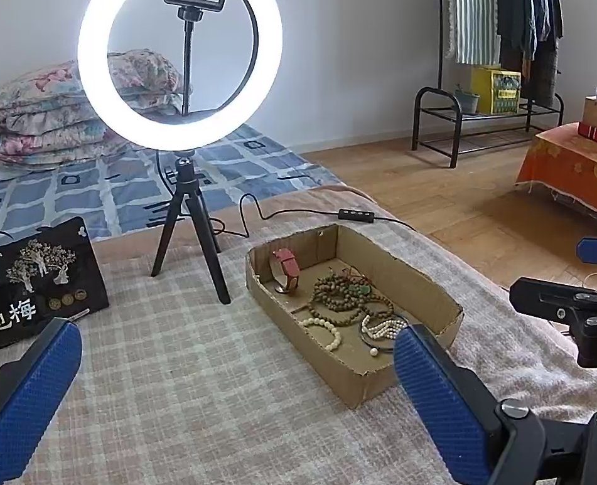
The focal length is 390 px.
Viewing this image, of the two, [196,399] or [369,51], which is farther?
[369,51]

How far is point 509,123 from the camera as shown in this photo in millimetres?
2619

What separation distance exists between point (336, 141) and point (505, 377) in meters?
1.905

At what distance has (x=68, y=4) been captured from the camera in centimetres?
115.3

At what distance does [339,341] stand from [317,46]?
177.9 cm

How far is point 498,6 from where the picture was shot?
1.774 meters

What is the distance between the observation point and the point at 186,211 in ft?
2.640

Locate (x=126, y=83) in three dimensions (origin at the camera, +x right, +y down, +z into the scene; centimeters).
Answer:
(-51.7, -49.1, 103.1)

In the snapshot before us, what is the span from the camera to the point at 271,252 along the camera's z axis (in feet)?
1.812

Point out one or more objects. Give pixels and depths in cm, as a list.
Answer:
- tray (365, 384): 35.2 cm

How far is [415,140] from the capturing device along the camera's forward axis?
2123 mm

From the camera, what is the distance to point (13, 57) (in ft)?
3.708

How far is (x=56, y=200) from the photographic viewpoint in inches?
32.87

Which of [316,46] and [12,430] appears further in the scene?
[316,46]

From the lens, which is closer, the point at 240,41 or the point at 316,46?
the point at 240,41

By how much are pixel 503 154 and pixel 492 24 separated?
0.796 metres

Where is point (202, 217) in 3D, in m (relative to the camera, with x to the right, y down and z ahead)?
(-0.130, -0.034, 0.513)

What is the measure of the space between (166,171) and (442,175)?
1381 mm
